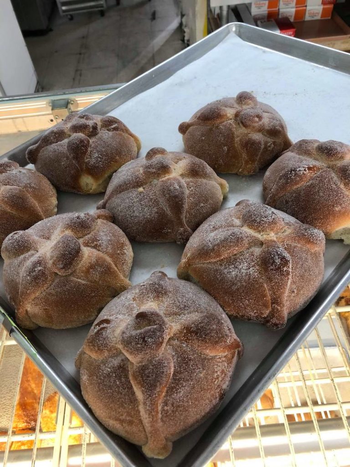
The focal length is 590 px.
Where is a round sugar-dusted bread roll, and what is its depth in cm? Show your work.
Pixel: (157, 362)
Endpoints: (123, 436), (193, 285)
Span in the image = √((193 − 123)² + (436 − 285)²) = 166 px
Real span ≈ 12.8 cm
Distance from the camera = focal length × real span ÷ span in the image = 590 × 12.8 ÷ 166 = 45.5 cm
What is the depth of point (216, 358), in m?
0.458
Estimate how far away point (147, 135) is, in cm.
66.4
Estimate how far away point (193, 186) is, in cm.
55.7
